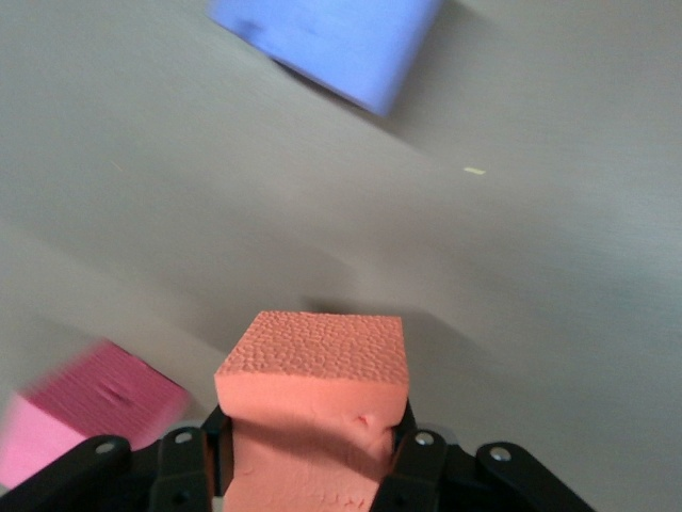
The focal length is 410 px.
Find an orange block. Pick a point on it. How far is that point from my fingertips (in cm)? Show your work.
Where the fingertips would meet: pixel (318, 416), depth ≈ 16.4 cm
Orange block: pixel (311, 384), depth ≈ 12.7 cm
Forward = object depth - fingertip depth = 12.7 - 16.4 = -3.7 cm
Right of the fingertips ≈ 0.0 cm
Down from the fingertips ≈ -2.4 cm
Total distance = sqrt(forward^2 + right^2 + down^2) = sqrt((-3.7)^2 + 0.0^2 + (-2.4)^2) = 4.4 cm
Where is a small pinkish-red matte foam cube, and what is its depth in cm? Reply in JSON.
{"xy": [108, 392], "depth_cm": 22.4}
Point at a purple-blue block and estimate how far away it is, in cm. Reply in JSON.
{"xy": [356, 47], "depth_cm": 13.4}
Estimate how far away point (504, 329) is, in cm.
21.1
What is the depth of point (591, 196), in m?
0.188
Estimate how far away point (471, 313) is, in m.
0.211
